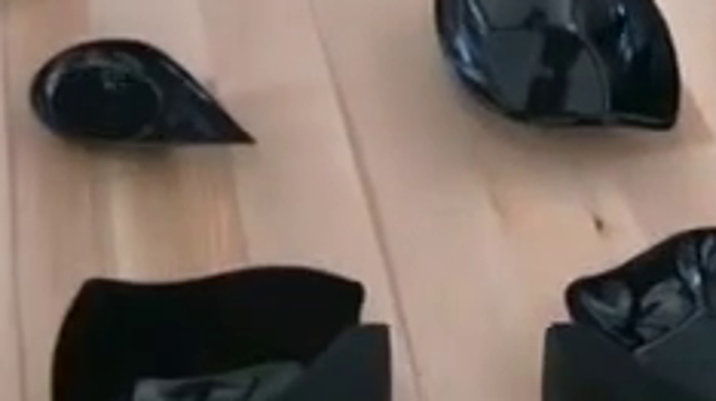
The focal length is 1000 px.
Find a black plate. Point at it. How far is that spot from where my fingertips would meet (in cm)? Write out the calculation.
Where the fingertips would meet: at (475, 375), depth ≈ 11.0 cm
Black plate: at (555, 41), depth ≈ 36.2 cm
Forward = object depth - fingertip depth = 36.2 - 11.0 = 25.2 cm
Right of the fingertips ≈ 5.3 cm
Down from the fingertips ≈ -7.8 cm
Total distance = √(forward² + right² + down²) = √(25.2² + 5.3² + (-7.8)²) = 26.9 cm
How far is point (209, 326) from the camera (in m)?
0.30
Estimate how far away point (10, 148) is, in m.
0.36
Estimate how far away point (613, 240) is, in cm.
34.5
